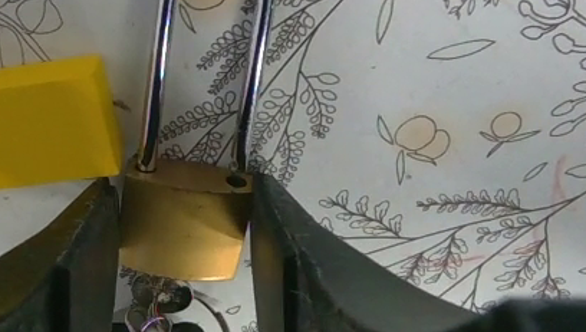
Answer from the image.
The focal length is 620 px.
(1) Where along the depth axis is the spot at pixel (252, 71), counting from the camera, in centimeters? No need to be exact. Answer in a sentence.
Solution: The spot at pixel (252, 71) lies at roughly 14 centimeters from the camera.
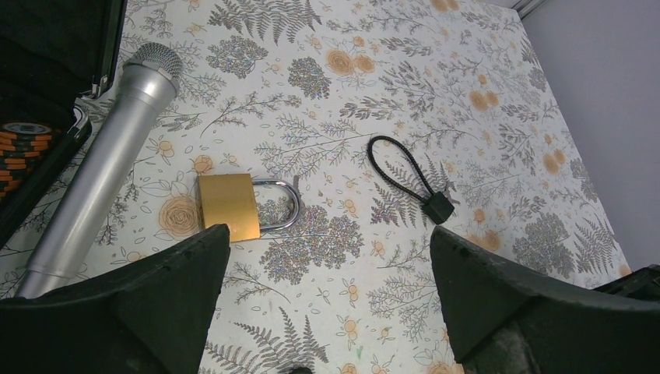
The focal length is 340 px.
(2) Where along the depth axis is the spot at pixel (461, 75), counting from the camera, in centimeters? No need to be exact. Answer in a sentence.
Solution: The spot at pixel (461, 75) lies at roughly 57 centimeters from the camera.
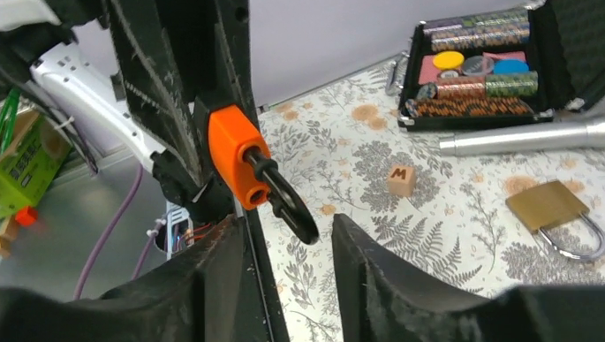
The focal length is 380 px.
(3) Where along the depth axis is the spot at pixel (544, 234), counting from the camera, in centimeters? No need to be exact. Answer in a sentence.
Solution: The spot at pixel (544, 234) lies at roughly 44 centimeters from the camera.
